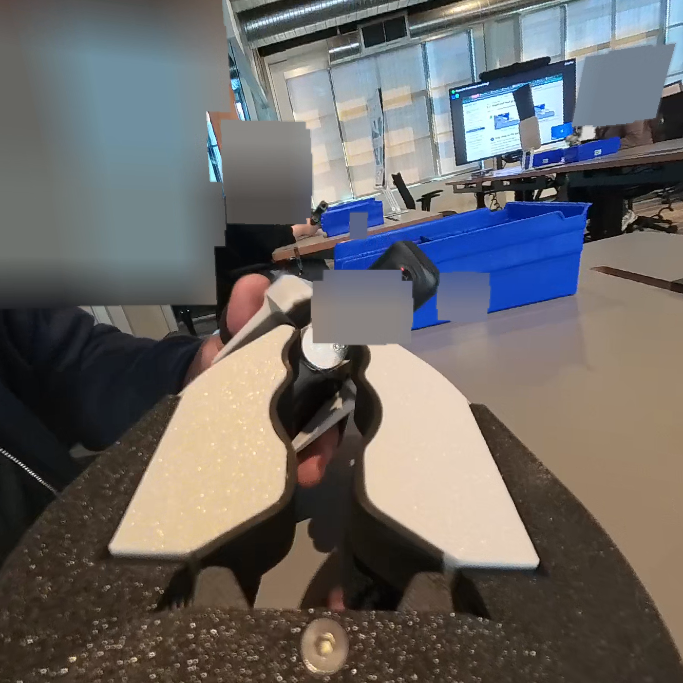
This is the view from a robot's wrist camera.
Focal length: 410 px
Input: Please report the distance between the lens and the blue bin at (495, 252). Measure in millimeters. Digits only.
Output: 474
Input: In this picture, how far from the camera is pixel (401, 188) in millimeters? Digits only.
Output: 4464
Input: Range to pixel (263, 258) in millimeters? Digits only.
Output: 1927
